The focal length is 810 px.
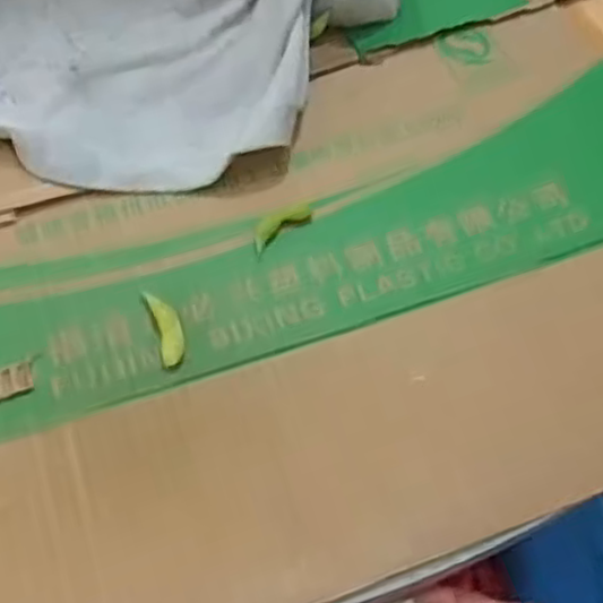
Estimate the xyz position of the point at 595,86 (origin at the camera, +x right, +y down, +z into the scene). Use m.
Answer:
(0.194, -0.142, 0.527)

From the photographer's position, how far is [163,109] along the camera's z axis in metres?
0.488

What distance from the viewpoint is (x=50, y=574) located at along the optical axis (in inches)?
13.88

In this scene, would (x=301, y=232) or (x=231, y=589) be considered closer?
(x=231, y=589)

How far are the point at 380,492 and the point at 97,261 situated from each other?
0.192 metres

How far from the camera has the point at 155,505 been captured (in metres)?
0.372

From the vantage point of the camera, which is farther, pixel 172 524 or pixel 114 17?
pixel 114 17

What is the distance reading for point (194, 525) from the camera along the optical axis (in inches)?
14.56

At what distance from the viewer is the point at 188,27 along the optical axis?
539 millimetres

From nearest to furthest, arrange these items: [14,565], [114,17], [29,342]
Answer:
[14,565]
[29,342]
[114,17]

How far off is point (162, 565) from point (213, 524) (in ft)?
0.090

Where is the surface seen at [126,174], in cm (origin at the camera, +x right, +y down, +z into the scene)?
(-10.3, -7.5, 46.7)

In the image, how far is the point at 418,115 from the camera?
0.508m

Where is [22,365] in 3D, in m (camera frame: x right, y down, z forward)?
(-0.139, 0.032, 0.403)

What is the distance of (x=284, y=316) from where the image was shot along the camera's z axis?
0.424 m

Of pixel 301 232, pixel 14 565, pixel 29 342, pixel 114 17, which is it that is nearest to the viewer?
pixel 14 565

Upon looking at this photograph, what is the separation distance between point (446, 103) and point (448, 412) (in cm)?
21.3

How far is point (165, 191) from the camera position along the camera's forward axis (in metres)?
0.464

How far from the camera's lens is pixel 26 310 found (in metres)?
0.419

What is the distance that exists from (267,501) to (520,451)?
0.123 m

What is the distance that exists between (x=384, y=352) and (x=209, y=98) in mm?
196

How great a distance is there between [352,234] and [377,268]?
27 millimetres
